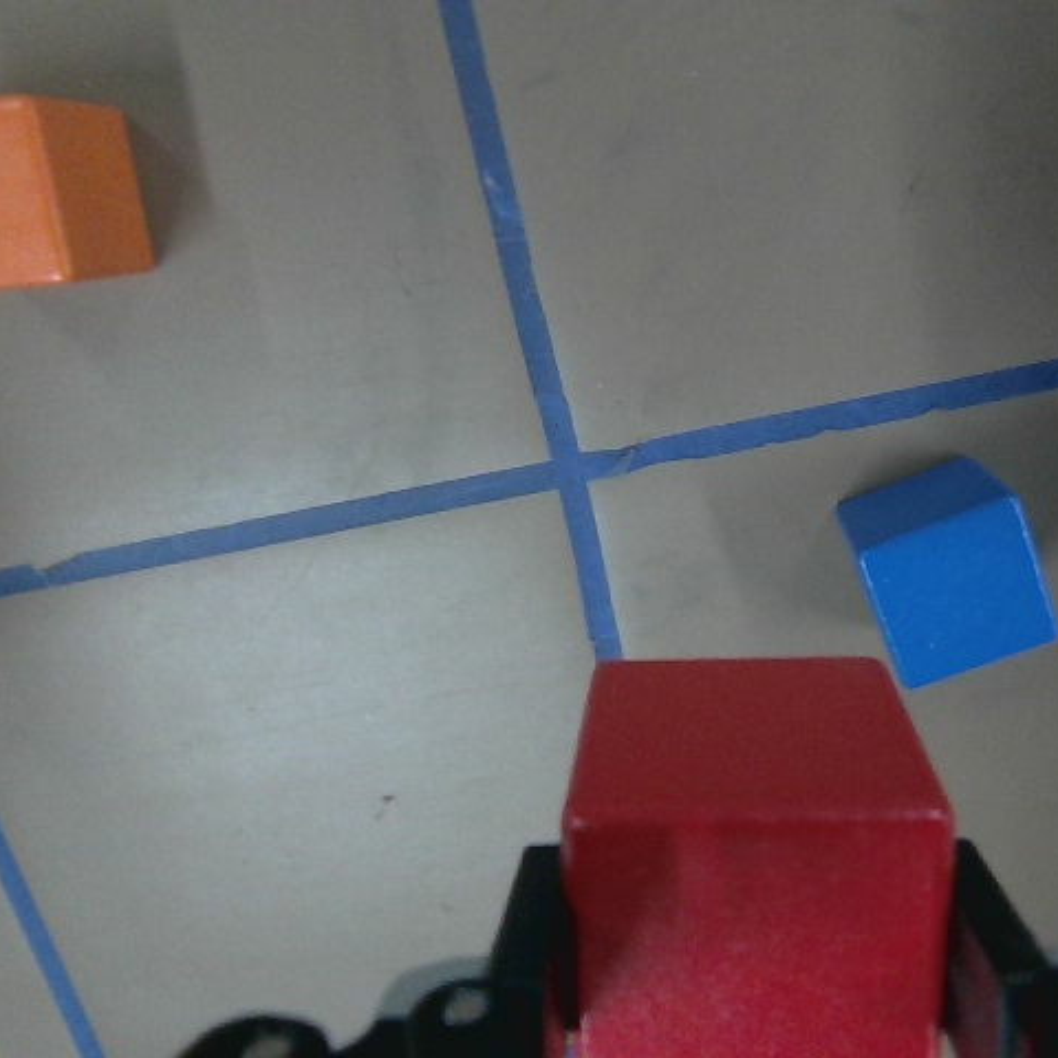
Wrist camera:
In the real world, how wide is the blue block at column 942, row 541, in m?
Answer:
0.048 m
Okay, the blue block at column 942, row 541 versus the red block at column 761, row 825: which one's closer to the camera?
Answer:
the red block
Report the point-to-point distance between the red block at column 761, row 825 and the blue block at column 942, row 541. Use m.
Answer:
0.183 m
